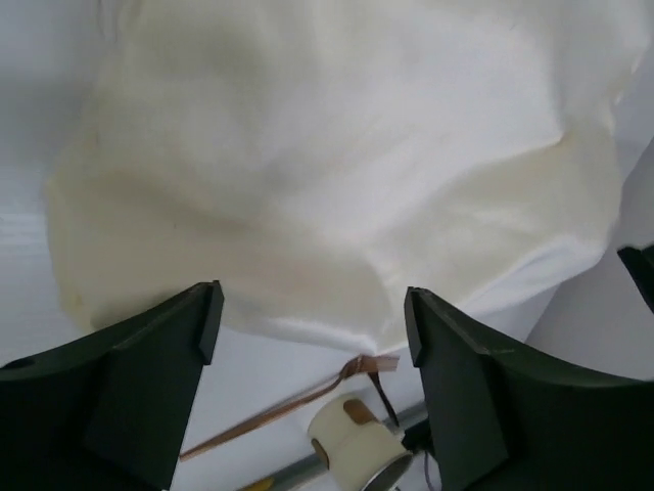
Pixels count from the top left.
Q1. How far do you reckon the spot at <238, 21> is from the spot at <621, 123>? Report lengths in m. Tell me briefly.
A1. About 0.515 metres apart.

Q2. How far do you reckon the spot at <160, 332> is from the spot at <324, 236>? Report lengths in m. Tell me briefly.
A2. About 0.176 metres apart.

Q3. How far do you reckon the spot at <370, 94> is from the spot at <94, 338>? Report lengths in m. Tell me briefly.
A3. About 0.194 metres apart.

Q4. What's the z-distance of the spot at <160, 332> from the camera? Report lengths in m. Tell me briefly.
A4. It's about 0.103 metres away.

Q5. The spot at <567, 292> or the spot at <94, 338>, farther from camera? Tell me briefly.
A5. The farther one is the spot at <567, 292>.

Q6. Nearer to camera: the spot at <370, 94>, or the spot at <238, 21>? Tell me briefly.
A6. The spot at <238, 21> is closer to the camera.

